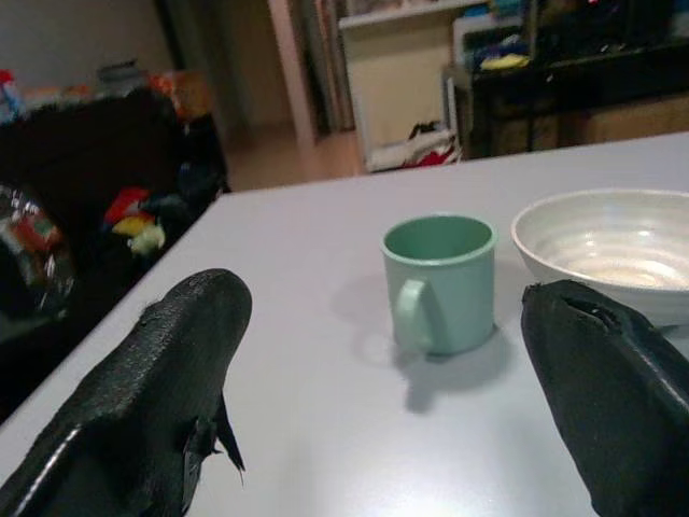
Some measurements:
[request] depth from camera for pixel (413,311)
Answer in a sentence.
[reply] It's 0.297 meters away.
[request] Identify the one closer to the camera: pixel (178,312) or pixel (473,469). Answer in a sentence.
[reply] Pixel (178,312) is nearer the lens.
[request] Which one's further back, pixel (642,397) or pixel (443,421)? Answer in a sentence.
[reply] Pixel (443,421) is farther.
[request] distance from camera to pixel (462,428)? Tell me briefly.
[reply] Approximately 0.270 meters.
